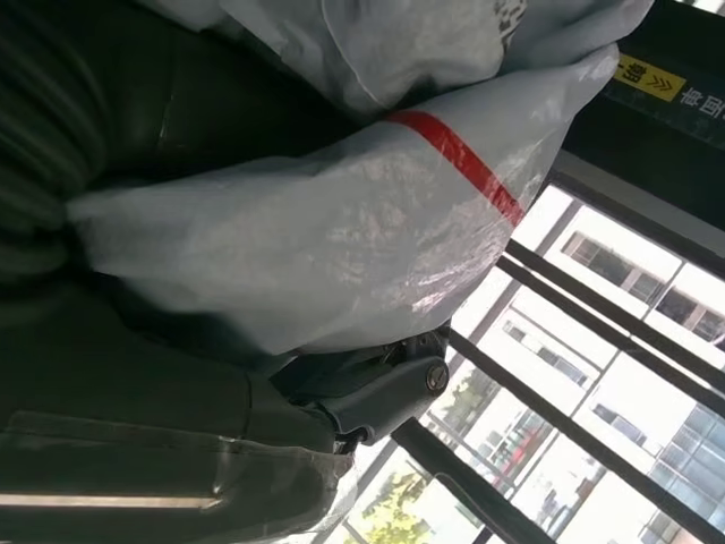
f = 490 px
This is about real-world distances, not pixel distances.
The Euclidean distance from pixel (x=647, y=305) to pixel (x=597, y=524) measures 99.4 centimeters.
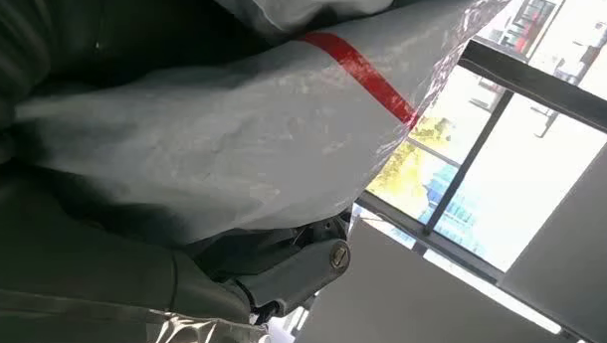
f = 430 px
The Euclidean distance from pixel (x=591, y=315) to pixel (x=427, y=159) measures 111.6 centimeters.
